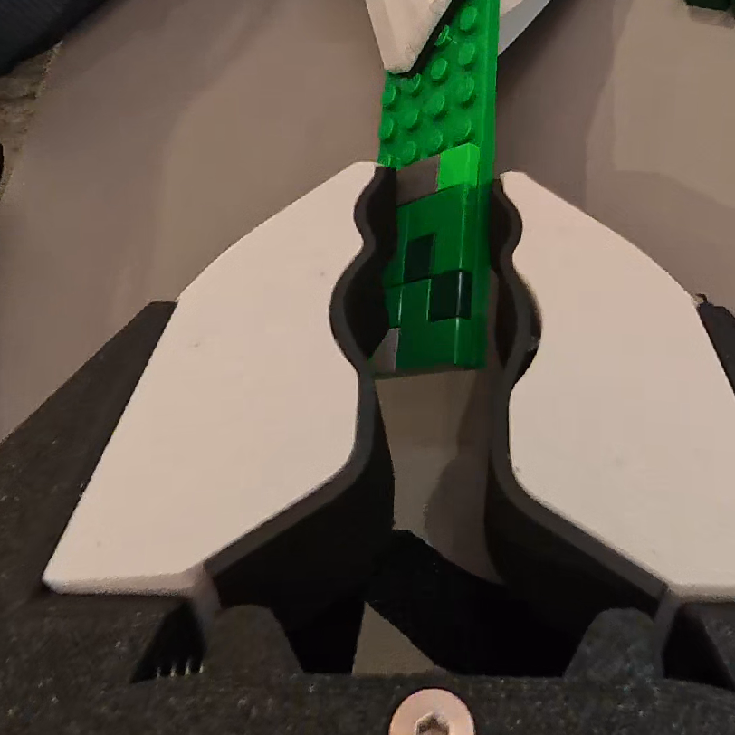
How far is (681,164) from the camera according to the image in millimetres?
146

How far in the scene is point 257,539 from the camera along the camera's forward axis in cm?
7.1

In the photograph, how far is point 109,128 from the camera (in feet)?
0.88

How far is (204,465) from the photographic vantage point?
0.254 ft

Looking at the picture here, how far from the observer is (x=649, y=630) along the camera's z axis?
6.2 cm

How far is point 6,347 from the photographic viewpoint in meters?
0.27

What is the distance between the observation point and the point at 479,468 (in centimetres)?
16.1

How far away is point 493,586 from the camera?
0.508 feet

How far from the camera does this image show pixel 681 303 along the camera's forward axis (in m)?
0.09
